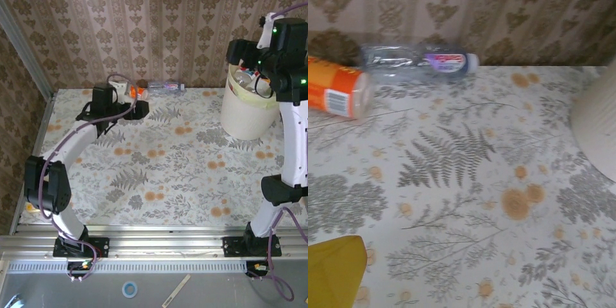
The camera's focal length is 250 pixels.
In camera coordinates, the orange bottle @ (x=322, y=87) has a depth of 11in.
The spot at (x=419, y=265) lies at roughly 11in from the camera.
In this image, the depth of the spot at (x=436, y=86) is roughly 16in.
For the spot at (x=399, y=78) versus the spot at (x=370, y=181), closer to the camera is the spot at (x=370, y=181).
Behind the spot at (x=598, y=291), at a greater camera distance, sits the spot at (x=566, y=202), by 2in.
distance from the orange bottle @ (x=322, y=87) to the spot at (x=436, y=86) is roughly 7in
